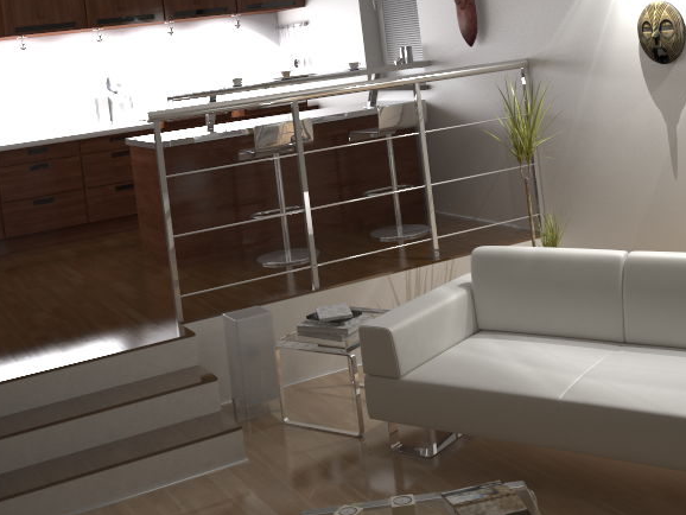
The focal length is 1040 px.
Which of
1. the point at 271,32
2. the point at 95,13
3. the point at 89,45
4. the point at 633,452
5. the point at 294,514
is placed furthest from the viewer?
the point at 271,32

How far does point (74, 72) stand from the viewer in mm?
8378

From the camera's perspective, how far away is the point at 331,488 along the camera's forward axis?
4.35 meters

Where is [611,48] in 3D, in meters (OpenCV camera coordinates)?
(1.43, -1.09, 5.40)

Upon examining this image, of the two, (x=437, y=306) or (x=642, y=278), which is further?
(x=437, y=306)

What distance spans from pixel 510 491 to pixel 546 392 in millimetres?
640

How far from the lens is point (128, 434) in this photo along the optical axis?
4728 millimetres

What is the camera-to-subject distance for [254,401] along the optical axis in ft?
17.0

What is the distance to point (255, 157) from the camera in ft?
21.3

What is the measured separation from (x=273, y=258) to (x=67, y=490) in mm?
2324

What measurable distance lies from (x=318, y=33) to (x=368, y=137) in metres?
1.96

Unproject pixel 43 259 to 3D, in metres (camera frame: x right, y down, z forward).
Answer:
(-2.09, 0.00, 7.42)

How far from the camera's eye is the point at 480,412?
411 centimetres

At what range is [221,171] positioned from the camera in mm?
6628

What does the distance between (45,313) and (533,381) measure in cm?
291

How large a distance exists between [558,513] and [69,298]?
3258 mm

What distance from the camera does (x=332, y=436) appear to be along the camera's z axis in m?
4.87

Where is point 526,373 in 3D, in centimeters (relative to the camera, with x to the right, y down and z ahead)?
(70, 43, 414)

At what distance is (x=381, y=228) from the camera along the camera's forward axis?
22.8ft

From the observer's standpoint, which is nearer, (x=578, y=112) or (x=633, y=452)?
(x=633, y=452)

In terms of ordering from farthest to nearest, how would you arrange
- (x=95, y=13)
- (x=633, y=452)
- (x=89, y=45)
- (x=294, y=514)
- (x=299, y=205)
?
(x=89, y=45) → (x=95, y=13) → (x=299, y=205) → (x=294, y=514) → (x=633, y=452)

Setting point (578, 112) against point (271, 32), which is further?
point (271, 32)

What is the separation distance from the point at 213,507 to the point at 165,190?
5.19 ft
